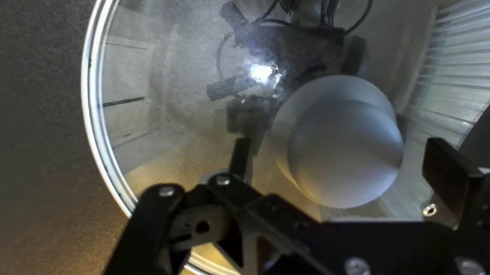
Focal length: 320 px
> Width across the knob at <345, 153>, please. (Unit: inches)
I'd estimate 1.9 inches.
> What depth would a depth sensor at the camera report for the knob at <345, 153>? (Unit: inches)
It's 5.2 inches away.
